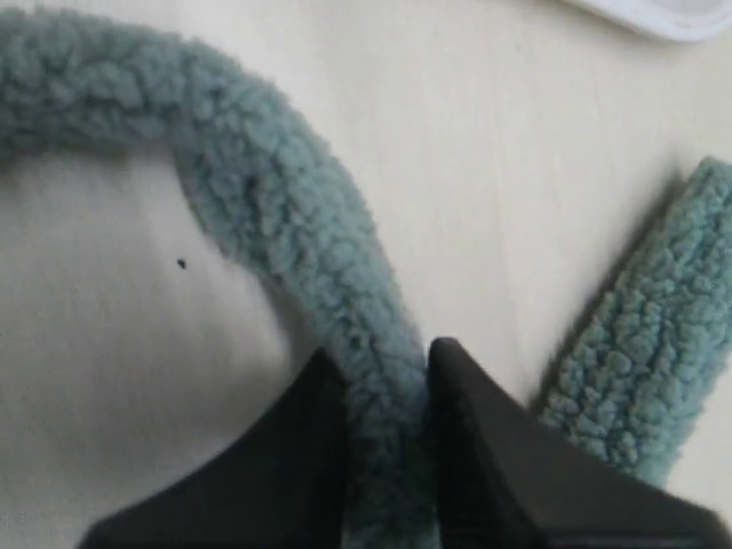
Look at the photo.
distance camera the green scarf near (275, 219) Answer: 10.1 cm
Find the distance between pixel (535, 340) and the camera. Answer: 14.9 cm
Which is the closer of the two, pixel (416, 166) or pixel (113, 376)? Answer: pixel (113, 376)
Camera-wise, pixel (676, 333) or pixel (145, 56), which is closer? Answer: pixel (145, 56)
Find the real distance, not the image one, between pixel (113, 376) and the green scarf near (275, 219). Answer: 4.5 cm
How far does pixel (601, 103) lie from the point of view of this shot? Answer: 15.1 cm
